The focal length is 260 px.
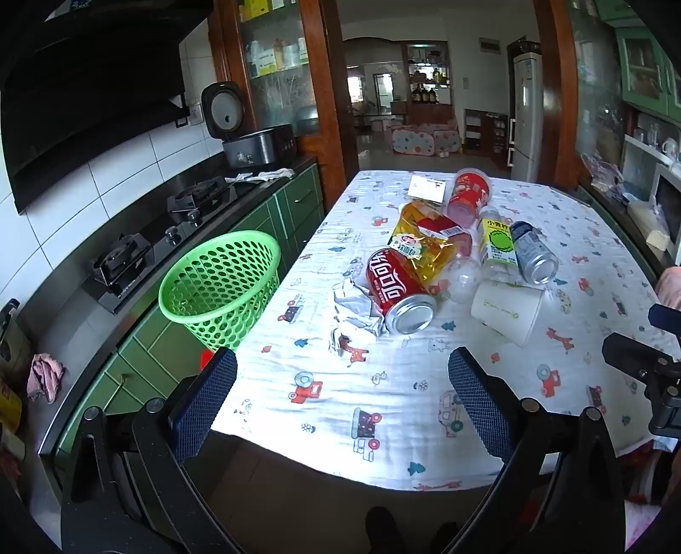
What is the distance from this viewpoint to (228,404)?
26.1cm

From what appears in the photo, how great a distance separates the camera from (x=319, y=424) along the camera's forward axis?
23.6 cm

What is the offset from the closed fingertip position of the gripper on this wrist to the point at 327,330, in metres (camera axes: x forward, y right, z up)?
(0.206, -0.020, -0.036)

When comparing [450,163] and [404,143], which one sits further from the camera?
[404,143]

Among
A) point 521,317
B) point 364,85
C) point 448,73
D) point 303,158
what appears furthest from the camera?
point 364,85

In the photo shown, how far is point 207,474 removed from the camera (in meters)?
0.67

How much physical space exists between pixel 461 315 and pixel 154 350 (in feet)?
2.21

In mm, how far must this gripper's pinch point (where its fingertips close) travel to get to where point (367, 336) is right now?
150

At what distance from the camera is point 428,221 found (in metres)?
0.39

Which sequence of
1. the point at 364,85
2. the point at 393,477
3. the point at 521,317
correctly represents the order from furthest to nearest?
1. the point at 364,85
2. the point at 521,317
3. the point at 393,477

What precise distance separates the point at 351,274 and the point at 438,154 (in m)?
4.01

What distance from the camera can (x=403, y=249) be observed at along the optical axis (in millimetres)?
344

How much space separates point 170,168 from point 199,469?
1263 mm

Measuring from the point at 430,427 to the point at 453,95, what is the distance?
15.607 ft

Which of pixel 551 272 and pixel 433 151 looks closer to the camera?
pixel 551 272

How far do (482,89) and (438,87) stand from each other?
0.97 metres

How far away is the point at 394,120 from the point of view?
14.743 feet

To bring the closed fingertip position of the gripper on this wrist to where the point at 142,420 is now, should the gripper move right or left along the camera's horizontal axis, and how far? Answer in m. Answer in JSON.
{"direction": "left", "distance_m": 0.059}

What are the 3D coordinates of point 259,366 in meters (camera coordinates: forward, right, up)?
(0.301, -0.103, -0.112)

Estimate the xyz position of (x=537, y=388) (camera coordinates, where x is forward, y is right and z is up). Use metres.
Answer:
(0.217, 0.220, -0.127)

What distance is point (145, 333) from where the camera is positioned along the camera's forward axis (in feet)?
1.62

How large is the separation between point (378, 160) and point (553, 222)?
349.8 centimetres

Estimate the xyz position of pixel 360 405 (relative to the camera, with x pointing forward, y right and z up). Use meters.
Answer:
(0.251, 0.018, -0.135)

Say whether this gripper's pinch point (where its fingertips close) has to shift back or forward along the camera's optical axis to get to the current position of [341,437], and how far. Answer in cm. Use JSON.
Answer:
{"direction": "forward", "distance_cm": 9.3}

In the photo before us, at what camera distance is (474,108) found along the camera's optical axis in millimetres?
3286

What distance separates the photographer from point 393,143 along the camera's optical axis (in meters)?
3.77

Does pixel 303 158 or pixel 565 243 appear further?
pixel 303 158
